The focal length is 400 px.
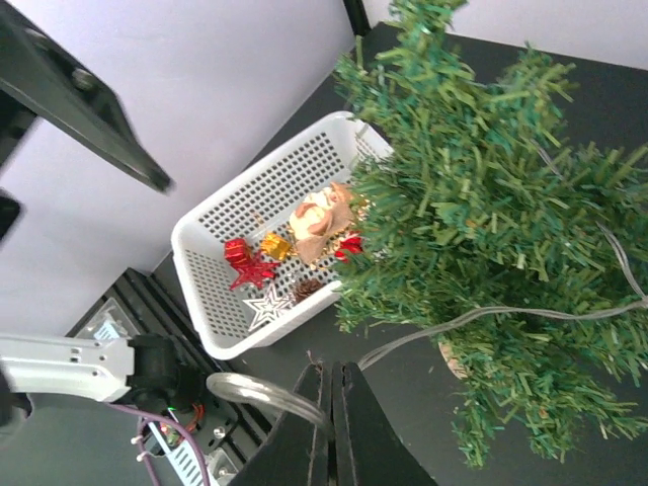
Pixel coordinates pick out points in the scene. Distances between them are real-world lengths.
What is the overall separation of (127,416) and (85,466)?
95 mm

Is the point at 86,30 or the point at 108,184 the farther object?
the point at 108,184

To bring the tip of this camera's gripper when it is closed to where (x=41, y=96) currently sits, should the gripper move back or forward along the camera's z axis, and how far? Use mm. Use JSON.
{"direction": "forward", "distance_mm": 23}

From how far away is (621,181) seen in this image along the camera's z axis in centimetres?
20.6

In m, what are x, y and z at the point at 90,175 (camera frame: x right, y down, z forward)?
(-0.383, -0.115, 0.656)

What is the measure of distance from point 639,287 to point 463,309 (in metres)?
0.094

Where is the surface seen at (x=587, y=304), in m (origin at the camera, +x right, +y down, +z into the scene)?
(0.148, 0.033, 0.217)

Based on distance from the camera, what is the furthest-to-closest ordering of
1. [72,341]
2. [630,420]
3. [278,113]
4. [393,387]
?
[278,113] > [393,387] > [72,341] > [630,420]

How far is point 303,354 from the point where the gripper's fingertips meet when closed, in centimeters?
49.0

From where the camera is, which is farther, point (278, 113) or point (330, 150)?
point (278, 113)

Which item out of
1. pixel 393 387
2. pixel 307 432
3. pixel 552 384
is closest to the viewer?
pixel 307 432

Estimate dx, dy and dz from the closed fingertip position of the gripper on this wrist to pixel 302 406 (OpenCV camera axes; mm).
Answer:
(-6, -5, -27)

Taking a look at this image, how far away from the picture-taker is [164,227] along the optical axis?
801 millimetres

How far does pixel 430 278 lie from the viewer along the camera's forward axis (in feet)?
0.740

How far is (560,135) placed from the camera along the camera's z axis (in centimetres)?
57.7

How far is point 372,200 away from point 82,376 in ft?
1.256

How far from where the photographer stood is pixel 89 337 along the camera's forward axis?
735mm

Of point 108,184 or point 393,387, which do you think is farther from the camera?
point 108,184

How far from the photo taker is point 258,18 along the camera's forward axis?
2.402 feet

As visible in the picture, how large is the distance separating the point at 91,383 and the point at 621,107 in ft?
2.551

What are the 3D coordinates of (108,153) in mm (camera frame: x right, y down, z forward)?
(-66, -29, 124)

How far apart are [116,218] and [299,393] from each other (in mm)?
749

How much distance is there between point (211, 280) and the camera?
612 mm

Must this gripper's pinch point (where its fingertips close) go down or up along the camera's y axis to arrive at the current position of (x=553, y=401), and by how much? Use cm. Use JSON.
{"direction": "down", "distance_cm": 5.9}

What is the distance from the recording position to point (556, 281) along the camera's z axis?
22.3 centimetres

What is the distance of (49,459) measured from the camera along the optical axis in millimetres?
646
